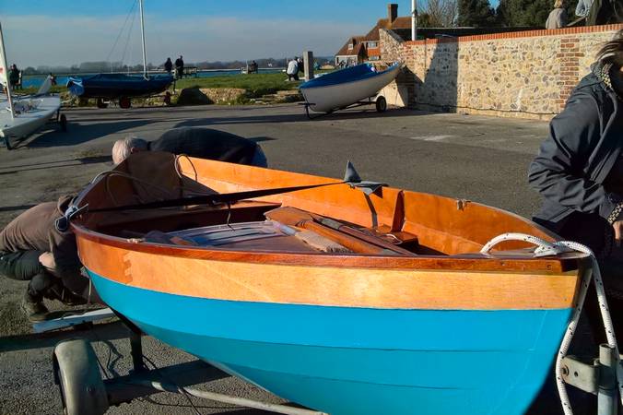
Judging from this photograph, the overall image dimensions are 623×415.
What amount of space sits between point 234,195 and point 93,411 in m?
1.33

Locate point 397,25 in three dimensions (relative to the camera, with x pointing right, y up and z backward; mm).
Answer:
(8477, 17905, -60219)

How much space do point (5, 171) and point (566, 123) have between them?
430 inches

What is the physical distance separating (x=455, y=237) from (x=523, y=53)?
40.8 feet

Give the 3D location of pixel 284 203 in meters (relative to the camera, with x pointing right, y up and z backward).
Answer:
(-0.19, 0.03, -4.36)

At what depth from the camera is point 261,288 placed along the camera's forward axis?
239cm

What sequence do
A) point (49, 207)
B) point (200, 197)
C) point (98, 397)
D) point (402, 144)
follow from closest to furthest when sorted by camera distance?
point (98, 397)
point (200, 197)
point (49, 207)
point (402, 144)

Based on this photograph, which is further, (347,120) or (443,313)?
(347,120)

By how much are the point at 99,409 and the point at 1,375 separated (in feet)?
4.51

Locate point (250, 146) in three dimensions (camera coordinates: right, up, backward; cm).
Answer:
(-56, 56, -562)

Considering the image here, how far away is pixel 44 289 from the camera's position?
4191 millimetres

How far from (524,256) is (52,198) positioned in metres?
7.82

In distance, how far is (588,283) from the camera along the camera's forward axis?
2000 millimetres

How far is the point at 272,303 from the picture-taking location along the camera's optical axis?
2.39 metres

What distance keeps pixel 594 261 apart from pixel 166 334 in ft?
6.30

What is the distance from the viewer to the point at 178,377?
2.96 metres

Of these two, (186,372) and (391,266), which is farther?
(186,372)

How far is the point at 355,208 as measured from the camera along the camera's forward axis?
388cm

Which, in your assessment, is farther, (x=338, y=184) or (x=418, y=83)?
(x=418, y=83)

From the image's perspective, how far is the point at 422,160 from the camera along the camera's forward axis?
10102 mm

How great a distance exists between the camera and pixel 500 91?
1507cm

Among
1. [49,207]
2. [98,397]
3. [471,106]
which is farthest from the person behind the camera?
[471,106]

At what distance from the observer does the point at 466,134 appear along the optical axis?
41.6 ft
